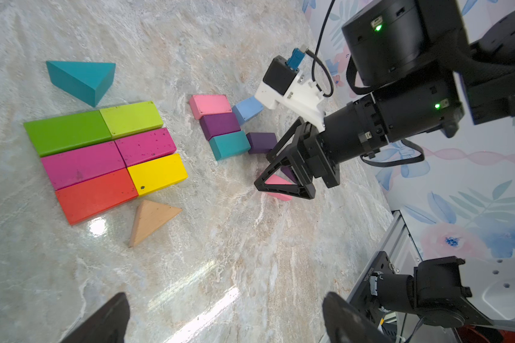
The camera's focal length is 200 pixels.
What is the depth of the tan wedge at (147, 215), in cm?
18.0
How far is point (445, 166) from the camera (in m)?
0.509
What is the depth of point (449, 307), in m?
0.308
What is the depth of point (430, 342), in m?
0.489
